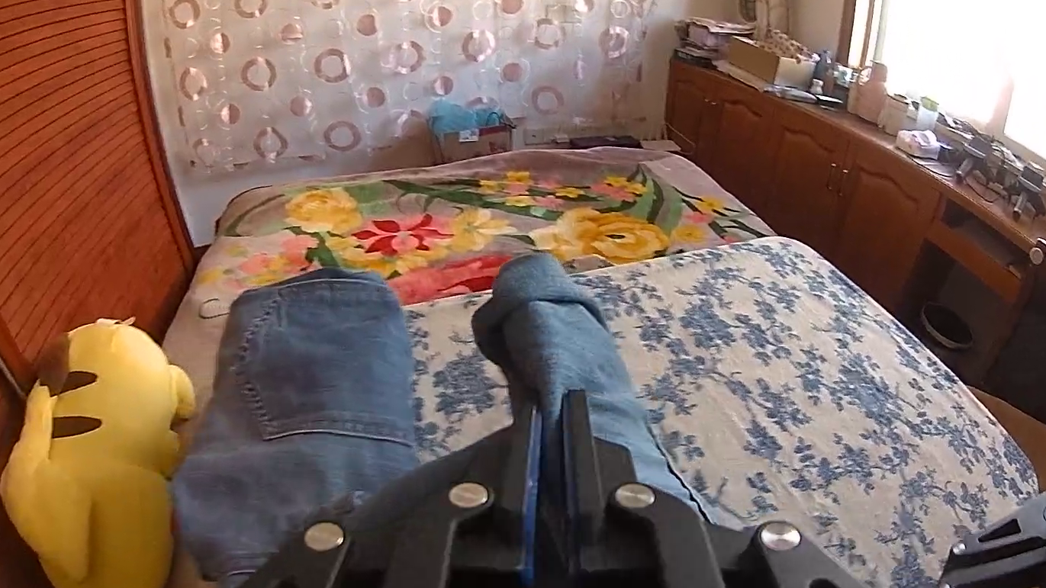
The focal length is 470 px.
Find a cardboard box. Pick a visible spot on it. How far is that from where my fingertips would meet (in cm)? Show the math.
Where the fingertips would meet: pixel (555, 404), depth ≈ 13.1 cm
Cardboard box: pixel (485, 140), depth ≈ 185.2 cm
Forward = object depth - fingertip depth = 185.2 - 13.1 = 172.1 cm
Right of the fingertips ≈ -29.0 cm
Down from the fingertips ≈ -61.2 cm
Total distance = √(forward² + right² + down²) = √(172.1² + (-29.0)² + (-61.2)²) = 184.9 cm
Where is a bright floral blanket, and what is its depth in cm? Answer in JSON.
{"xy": [439, 230], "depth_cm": 111.2}
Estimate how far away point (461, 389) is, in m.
0.36
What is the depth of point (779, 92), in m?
1.59
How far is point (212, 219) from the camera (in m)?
1.75
